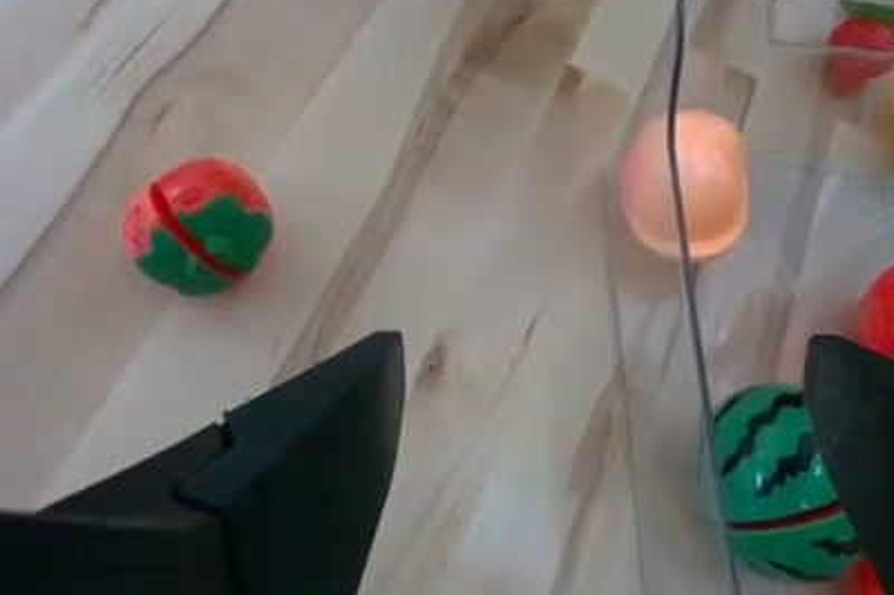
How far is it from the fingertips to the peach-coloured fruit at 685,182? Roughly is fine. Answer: approx. 17 cm
